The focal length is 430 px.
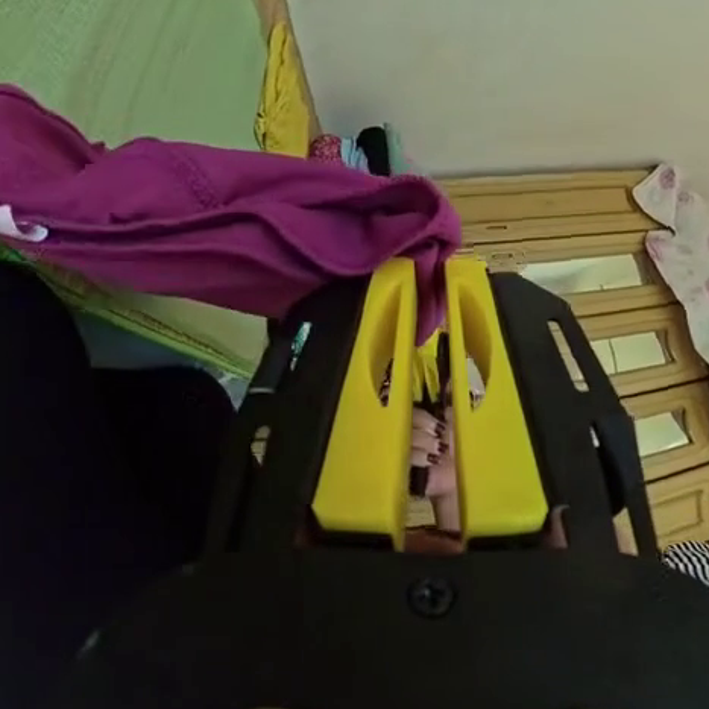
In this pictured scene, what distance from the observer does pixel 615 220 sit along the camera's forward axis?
1.759m

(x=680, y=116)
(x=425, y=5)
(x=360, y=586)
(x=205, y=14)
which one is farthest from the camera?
(x=680, y=116)

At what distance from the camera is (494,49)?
3.905 ft

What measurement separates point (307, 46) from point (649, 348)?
75.79 inches

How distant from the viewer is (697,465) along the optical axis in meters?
1.525

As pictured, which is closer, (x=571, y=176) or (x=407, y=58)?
(x=407, y=58)

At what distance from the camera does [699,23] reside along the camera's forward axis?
90.0 centimetres

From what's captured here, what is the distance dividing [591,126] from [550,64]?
1.552 ft

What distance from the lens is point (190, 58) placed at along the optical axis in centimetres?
61.8

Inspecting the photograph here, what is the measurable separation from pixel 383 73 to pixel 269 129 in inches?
24.88

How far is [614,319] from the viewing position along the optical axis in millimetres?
1707

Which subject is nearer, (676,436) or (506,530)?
(506,530)

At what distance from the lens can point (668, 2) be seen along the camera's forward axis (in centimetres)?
85.7

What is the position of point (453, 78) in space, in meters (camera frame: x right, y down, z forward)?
(0.341, -1.018, 1.337)

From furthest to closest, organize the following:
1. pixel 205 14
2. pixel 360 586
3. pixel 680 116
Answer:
pixel 680 116
pixel 205 14
pixel 360 586

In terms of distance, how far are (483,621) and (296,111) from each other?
4.773 ft

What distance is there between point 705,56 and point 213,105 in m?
1.842

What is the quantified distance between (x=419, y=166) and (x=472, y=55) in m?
0.645

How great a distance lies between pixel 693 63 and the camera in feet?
3.564

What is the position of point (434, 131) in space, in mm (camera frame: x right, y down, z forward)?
(321, -934, 1614)

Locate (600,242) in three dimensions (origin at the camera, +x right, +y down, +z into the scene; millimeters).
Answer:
(1162, -508, 1753)

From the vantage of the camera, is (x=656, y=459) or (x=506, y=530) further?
(x=656, y=459)

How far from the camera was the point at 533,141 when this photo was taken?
166.6 cm
